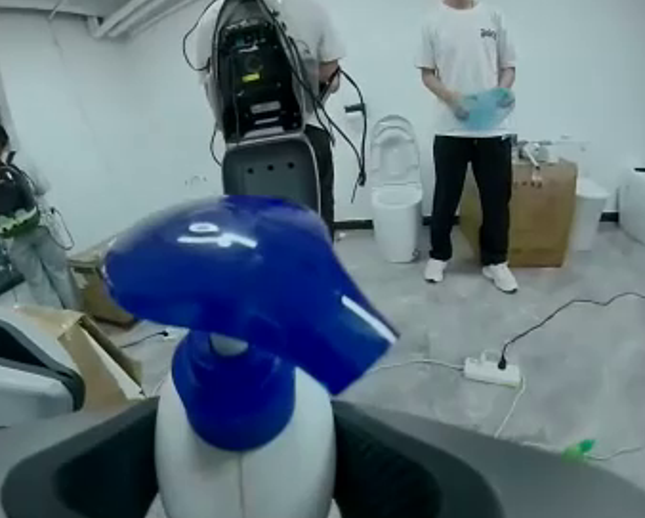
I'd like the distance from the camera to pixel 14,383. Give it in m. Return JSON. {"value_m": 0.08}
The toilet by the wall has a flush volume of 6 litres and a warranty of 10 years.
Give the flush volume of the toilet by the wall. 6 litres
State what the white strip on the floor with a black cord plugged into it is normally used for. Supplying power to electrical devices
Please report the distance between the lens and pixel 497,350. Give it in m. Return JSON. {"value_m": 1.23}
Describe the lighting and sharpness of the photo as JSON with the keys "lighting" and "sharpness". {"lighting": "bright indoor light with reflections on glossy surfaces", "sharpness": "slightly soft"}
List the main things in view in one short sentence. A glossy blue-headed object, people in white shirts, a toilet, cardboard boxes, a power strip and cables are in view.
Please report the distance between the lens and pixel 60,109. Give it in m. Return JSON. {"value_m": 1.68}
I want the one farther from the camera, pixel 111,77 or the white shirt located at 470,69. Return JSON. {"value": "pixel 111,77"}
